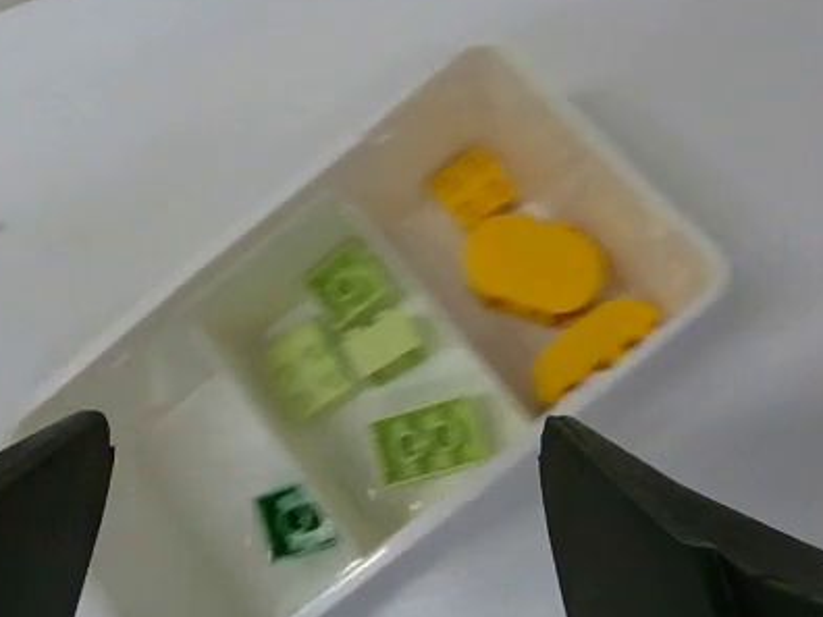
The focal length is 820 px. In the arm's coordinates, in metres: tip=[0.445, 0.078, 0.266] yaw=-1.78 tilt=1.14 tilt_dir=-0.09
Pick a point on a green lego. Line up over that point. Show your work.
Green lego: at (433, 439)
Going straight down, the gripper lands at: (447, 485)
Error right in the image ≈ -0.015 m
Error up in the image ≈ 0.024 m
Image right, in the arm's axes = (cos(yaw), sin(yaw)) = (cos(-1.78), sin(-1.78)) = (-0.208, -0.978)
Image up, in the arm's axes = (-sin(yaw), cos(yaw)) = (0.978, -0.208)
Move = error right × image right + error up × image up = -0.015 × (-0.208, -0.978) + 0.024 × (0.978, -0.208) = (0.027, 0.010) m
Goal = tip + move = (0.445, 0.078) + (0.027, 0.010) = (0.472, 0.088) m
Distance to move = √(0.027² + 0.010²) = 0.029 m
Lined up to begin with (within 0.02 m)? 0.029 ≥ 0.02, so no
